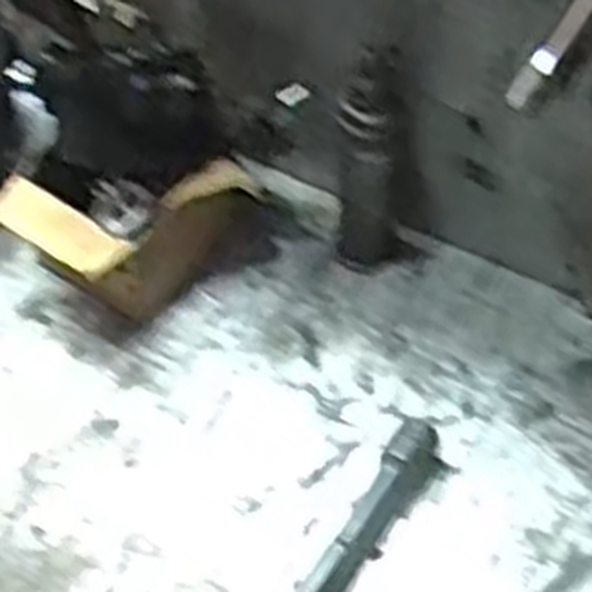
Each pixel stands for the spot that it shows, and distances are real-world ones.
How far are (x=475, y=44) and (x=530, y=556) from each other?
228mm

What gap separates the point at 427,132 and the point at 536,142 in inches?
1.97

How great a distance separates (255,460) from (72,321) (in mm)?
130

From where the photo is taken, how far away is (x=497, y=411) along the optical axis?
62.6 centimetres

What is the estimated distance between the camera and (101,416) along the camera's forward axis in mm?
630

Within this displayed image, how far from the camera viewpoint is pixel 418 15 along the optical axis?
1.903ft

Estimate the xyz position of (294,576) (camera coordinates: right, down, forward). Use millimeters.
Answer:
(-1, 127, 570)

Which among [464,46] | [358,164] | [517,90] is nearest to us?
[517,90]

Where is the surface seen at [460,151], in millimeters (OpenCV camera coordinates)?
(78, -68, 618)

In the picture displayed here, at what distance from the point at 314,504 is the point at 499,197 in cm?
17.5

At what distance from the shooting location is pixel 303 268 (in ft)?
2.25

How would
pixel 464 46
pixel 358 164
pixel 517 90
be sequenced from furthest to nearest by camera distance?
pixel 358 164 → pixel 464 46 → pixel 517 90

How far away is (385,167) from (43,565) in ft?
0.83

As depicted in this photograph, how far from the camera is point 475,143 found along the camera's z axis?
0.61 m

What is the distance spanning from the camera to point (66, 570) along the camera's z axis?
577mm

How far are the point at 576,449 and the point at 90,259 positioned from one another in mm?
248

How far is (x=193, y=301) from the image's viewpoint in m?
0.67

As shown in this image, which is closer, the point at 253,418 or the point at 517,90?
the point at 517,90

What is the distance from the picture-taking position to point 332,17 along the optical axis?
60.1 centimetres

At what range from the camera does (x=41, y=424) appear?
626 mm

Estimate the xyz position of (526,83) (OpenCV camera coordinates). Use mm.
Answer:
(84, -77, 481)

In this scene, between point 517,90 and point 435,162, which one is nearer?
point 517,90
